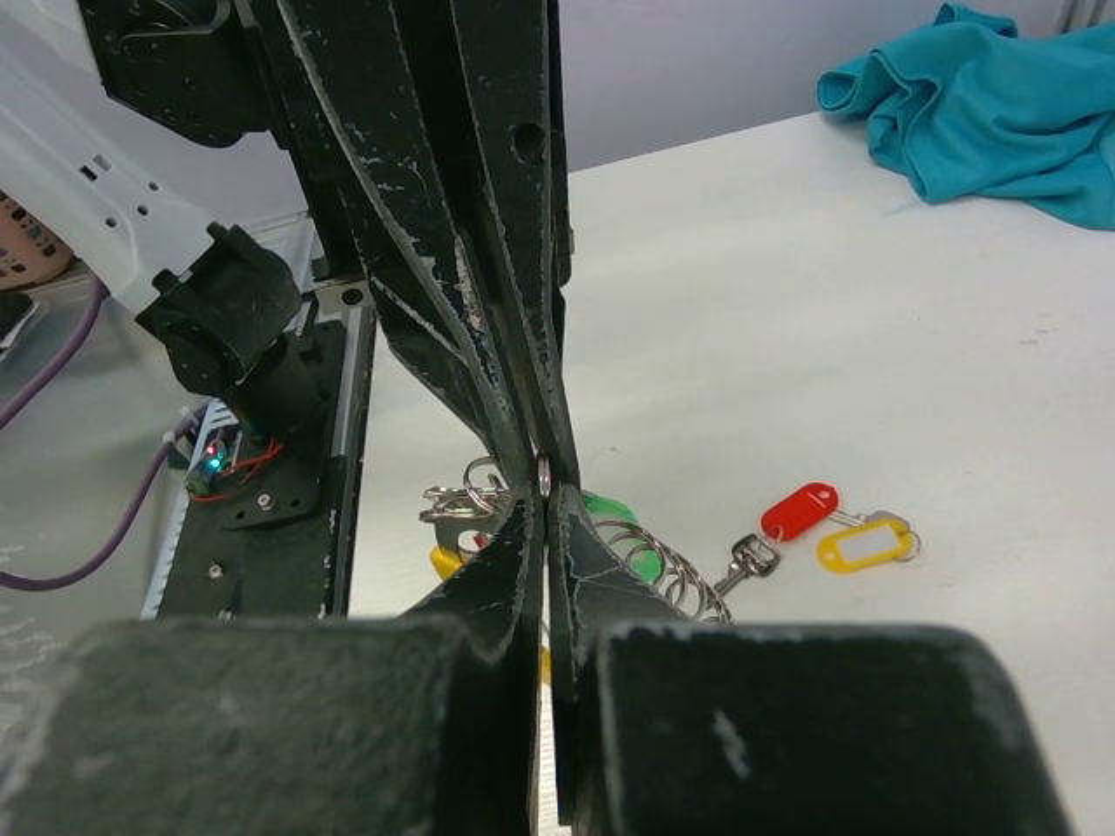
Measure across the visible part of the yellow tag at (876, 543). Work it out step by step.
Real span ≈ 5.0 cm
Edge pixels: (820, 559), (912, 533)
Span in pixels = √((912 - 820)² + (559 - 533)²) = 96 px
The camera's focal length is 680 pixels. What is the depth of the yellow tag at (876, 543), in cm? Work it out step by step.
Depth = focal length × real span / span in pixels = 680 × 5.0 / 96 = 35.4 cm
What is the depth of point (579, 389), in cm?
48.0
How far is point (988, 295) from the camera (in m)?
0.455
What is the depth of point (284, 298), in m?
0.437
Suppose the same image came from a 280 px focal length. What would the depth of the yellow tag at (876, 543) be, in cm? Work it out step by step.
Depth = focal length × real span / span in pixels = 280 × 5.0 / 96 = 14.6 cm
